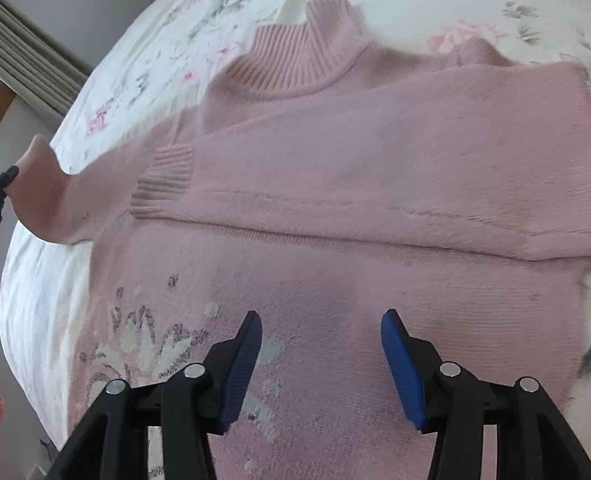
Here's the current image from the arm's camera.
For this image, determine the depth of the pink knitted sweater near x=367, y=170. 17.3 cm.
